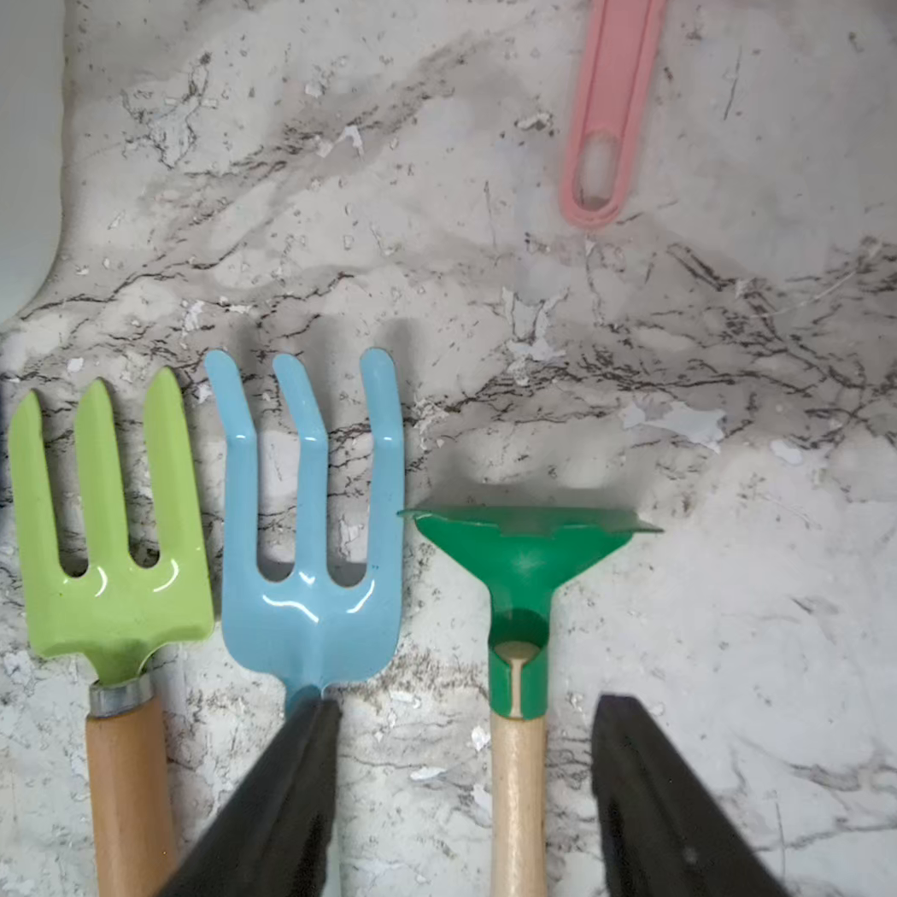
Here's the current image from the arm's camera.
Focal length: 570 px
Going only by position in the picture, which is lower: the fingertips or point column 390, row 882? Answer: In the picture, point column 390, row 882 appears lower than the fingertips.
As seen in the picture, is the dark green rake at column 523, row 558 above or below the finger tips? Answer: The dark green rake at column 523, row 558 appears above the finger tips in the picture.
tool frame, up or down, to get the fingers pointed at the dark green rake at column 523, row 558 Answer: Shift down.
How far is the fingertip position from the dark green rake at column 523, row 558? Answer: Looks like 86 mm.
